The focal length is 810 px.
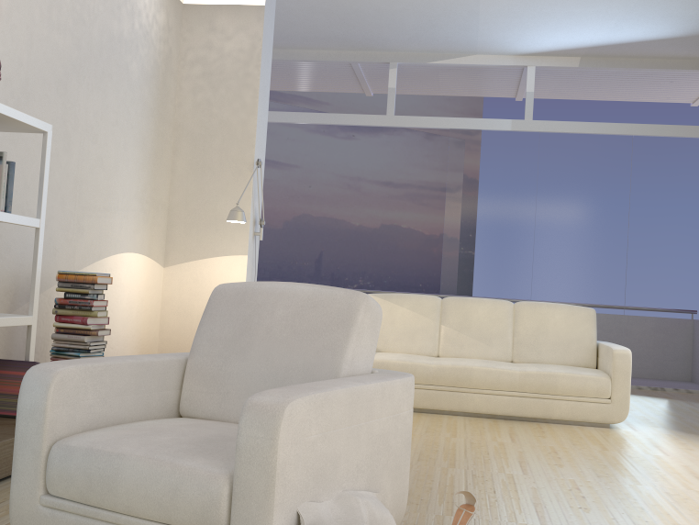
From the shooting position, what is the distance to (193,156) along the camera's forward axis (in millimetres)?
6803

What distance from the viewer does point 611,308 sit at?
8.79 m

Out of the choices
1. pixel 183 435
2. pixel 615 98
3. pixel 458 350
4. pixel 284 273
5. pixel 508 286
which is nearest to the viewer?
pixel 183 435

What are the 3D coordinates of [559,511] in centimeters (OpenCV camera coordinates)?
(86, 102, 332)

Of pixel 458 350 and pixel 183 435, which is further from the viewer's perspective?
pixel 458 350

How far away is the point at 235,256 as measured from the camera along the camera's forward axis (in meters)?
6.71

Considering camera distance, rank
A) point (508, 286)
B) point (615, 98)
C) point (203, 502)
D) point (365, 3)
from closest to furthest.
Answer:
point (203, 502) → point (365, 3) → point (508, 286) → point (615, 98)

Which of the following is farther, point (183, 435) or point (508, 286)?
point (508, 286)

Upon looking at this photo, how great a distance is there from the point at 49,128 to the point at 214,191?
9.34 feet

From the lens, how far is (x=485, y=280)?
8.99 metres

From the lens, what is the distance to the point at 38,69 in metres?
4.67

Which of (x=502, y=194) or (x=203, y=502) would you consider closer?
(x=203, y=502)

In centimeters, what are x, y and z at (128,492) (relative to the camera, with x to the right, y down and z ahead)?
(-58, 60, 215)

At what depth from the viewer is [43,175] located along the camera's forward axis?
392 centimetres

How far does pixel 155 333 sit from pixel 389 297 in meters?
1.94

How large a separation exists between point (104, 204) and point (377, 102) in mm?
10527

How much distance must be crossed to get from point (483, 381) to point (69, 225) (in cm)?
301

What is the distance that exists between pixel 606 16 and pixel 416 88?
126 inches

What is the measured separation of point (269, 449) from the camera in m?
1.97

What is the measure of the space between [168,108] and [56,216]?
1991 millimetres

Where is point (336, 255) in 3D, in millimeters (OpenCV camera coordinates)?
(-238, -124, 14584)

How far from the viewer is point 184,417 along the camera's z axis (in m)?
2.81

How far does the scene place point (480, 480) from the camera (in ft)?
12.5
